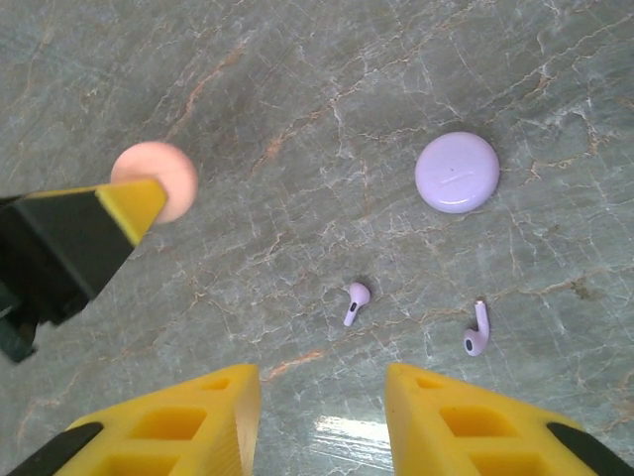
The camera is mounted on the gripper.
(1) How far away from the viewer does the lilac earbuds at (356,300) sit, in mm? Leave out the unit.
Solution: 266
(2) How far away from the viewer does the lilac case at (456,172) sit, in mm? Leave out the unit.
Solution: 229
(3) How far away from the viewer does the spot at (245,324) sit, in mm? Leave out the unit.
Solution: 329
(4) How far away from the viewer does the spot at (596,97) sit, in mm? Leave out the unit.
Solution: 214
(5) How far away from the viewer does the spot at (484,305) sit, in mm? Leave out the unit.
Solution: 237
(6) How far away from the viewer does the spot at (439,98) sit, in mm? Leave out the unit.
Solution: 256
